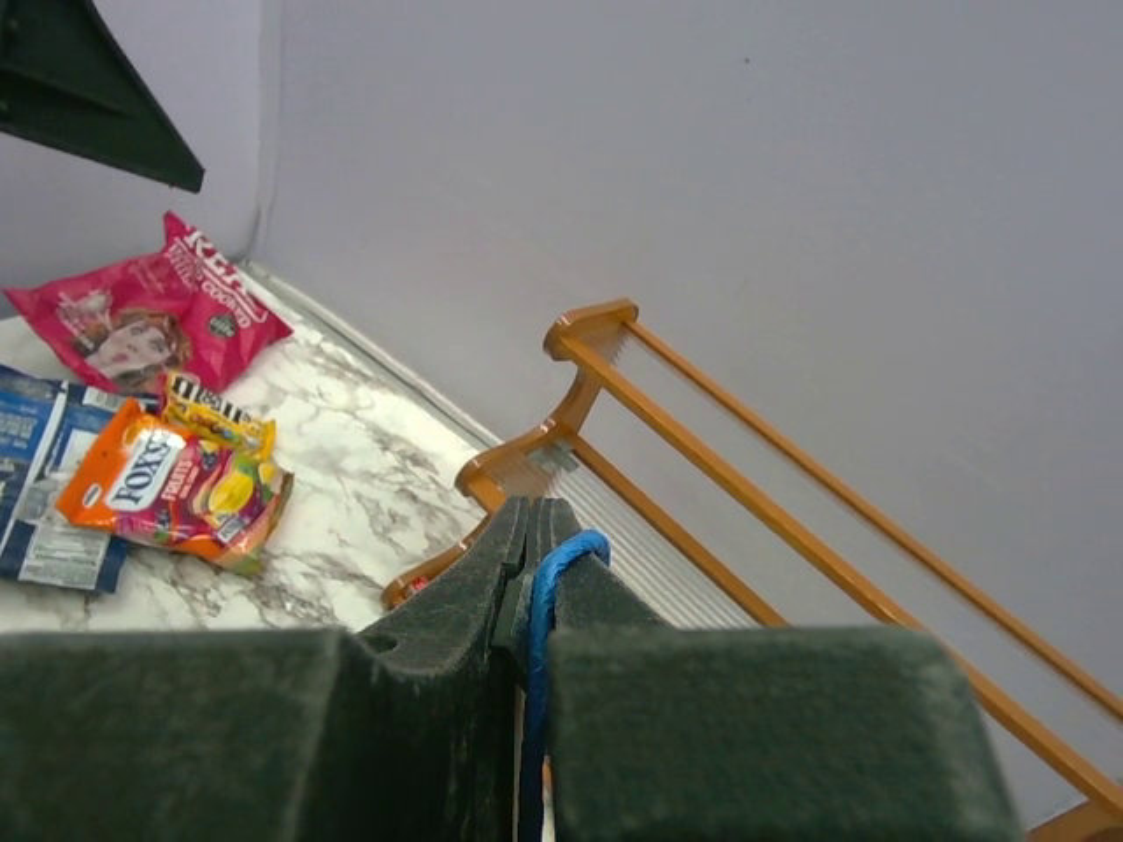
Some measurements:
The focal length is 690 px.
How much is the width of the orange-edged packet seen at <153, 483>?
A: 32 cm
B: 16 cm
B
